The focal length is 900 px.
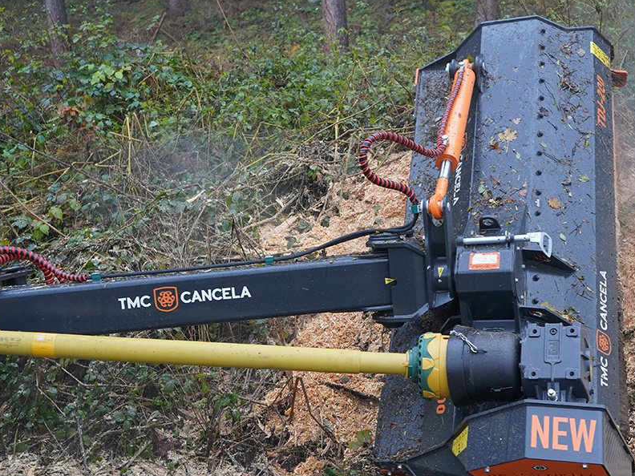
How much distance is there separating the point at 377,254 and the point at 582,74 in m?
1.54

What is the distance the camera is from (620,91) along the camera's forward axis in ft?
22.6

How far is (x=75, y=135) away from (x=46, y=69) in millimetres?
1094

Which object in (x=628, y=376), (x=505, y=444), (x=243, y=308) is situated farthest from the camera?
(x=628, y=376)

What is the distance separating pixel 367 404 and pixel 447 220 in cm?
159

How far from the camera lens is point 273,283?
3.94 meters

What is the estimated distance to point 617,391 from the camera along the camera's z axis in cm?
372

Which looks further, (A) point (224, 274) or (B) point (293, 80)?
(B) point (293, 80)

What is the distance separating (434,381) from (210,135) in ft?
14.6

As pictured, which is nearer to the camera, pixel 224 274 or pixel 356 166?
pixel 224 274

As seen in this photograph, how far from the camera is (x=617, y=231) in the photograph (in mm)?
5245

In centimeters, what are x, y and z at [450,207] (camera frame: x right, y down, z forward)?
(63, -14, 427)

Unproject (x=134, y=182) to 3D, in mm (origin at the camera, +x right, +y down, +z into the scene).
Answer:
(-1439, -436, 7087)

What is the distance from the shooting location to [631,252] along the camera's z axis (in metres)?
5.26

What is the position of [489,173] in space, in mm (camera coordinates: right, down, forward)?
(828, -310, 4342)

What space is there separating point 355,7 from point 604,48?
36.6 feet

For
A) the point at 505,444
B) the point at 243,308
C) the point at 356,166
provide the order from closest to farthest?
the point at 505,444 < the point at 243,308 < the point at 356,166

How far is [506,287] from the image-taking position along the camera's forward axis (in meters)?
3.62

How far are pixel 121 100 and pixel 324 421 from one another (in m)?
4.62

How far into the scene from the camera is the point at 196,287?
3.98 meters

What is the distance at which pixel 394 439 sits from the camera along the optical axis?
4.15 metres

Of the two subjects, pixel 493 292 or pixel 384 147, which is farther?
pixel 384 147

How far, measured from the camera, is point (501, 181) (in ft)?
14.0
